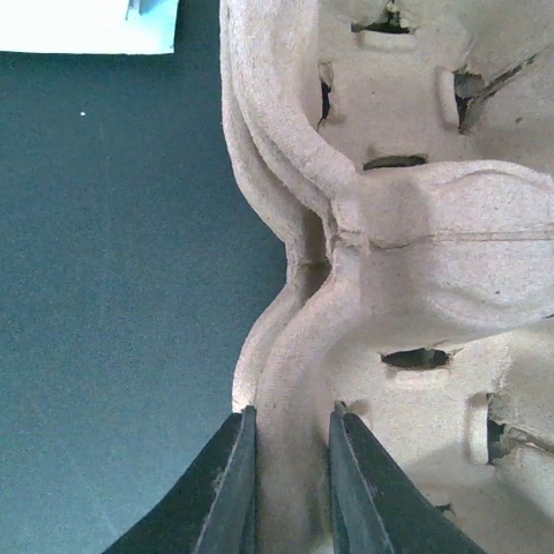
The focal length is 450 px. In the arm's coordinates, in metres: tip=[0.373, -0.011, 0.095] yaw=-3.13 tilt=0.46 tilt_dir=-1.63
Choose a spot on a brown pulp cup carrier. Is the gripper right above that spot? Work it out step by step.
Brown pulp cup carrier: at (435, 290)
Spot straight below the gripper: (293, 435)
Offset right in the picture ≈ 0.029 m
Offset up in the picture ≈ 0.031 m
Picture right, in the arm's axes = (cos(yaw), sin(yaw)) = (cos(-3.13), sin(-3.13)) = (-1.000, -0.012)
Picture up, in the arm's axes = (-sin(yaw), cos(yaw)) = (0.012, -1.000)
Move = offset right * picture right + offset up * picture up = 0.029 * (-1.000, -0.012) + 0.031 * (0.012, -1.000) = (-0.029, -0.031) m
New position = tip + move = (0.373, -0.011) + (-0.029, -0.031) = (0.344, -0.042) m
Distance to move = sqrt((-0.029)^2 + (-0.031)^2) = 0.042 m
Lined up (within 0.02 m)? 0.042 >= 0.02, so no
